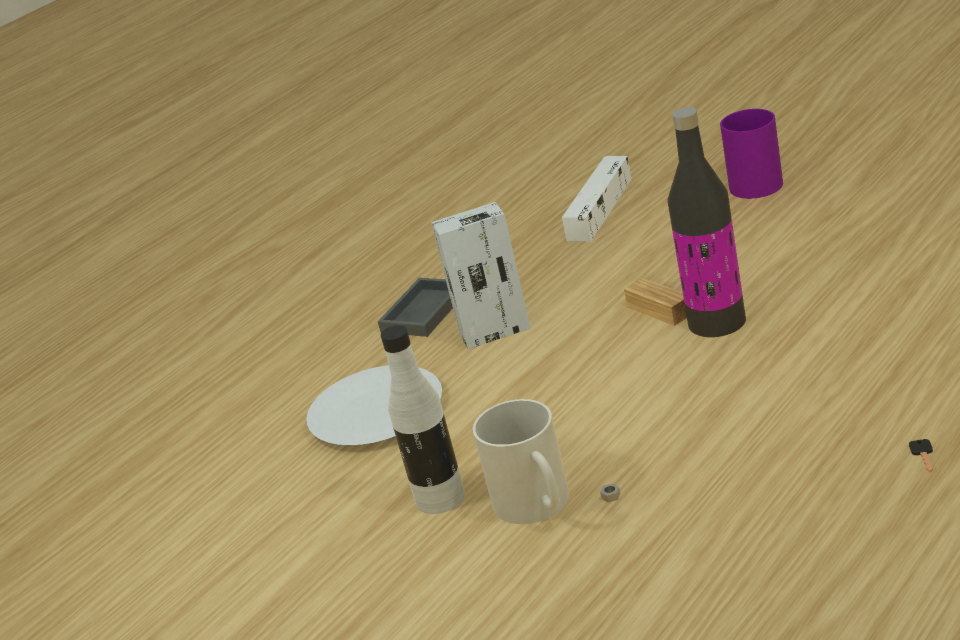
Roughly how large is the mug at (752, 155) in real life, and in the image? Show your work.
Actual size ≈ 13.6 cm
Edges: (746, 110), (758, 197)
Size in the image = sqrt((758 - 746)^2 + (197 - 110)^2) = 88 px
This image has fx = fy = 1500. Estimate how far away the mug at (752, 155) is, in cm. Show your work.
Depth = focal length * actual size / size in the image = 1500 * 13.6 / 88 = 231.8 cm
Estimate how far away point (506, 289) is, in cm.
201.7
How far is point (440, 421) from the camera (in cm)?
169.1
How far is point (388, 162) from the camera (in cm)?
266.0
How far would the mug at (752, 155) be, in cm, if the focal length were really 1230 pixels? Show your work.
Depth = focal length * actual size / size in the image = 1230 * 13.6 / 88 = 190.1 cm
